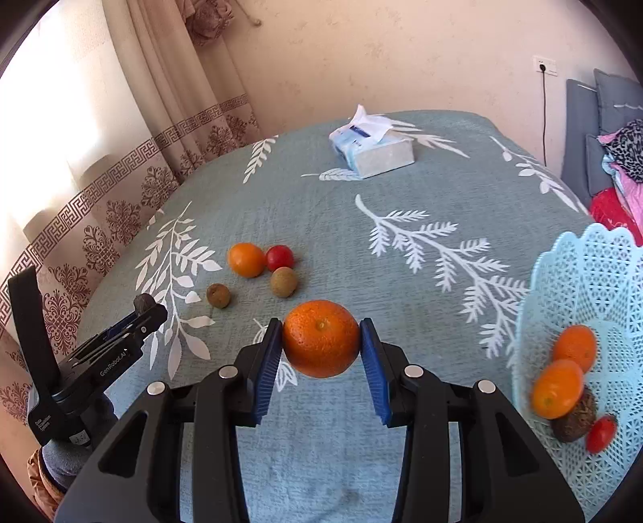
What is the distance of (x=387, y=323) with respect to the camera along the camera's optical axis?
0.185 metres

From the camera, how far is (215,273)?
0.290 m

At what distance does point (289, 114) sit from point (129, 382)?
118.3 centimetres

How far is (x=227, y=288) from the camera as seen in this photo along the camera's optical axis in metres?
0.246

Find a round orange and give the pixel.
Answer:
(320,338)

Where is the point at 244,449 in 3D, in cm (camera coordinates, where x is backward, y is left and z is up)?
(-13.8, 5.4, -13.6)

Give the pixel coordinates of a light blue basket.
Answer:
(579, 282)

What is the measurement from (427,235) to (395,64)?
3.349ft

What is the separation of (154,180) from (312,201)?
0.510 m

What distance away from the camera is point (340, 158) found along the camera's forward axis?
411mm

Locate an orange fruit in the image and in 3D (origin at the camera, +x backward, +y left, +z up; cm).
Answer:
(246, 260), at (-25.1, 7.5, 0.4)

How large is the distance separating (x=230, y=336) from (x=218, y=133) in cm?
79.8

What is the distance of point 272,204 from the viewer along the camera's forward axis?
0.353m

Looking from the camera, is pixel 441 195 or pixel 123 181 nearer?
pixel 441 195

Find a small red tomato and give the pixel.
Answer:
(601, 433)

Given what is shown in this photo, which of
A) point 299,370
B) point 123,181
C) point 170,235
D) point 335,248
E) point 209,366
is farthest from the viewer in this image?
point 123,181

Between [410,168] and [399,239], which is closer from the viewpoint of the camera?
[399,239]

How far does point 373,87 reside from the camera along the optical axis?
0.873 m

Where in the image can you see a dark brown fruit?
(576, 419)

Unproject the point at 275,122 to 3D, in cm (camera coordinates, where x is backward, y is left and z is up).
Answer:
(-105.9, 21.1, 68.9)

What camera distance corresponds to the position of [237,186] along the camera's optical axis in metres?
0.450

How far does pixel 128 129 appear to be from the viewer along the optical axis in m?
0.434
